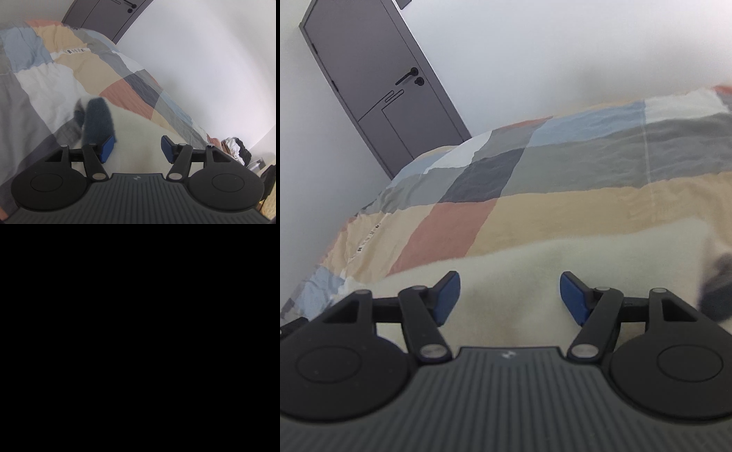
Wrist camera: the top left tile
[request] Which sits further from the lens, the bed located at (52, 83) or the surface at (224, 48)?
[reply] surface at (224, 48)
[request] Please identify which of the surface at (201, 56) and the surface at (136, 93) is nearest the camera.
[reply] surface at (136, 93)
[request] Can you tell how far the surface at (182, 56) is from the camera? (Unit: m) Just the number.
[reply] 1.065
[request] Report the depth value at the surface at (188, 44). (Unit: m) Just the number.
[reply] 1.009
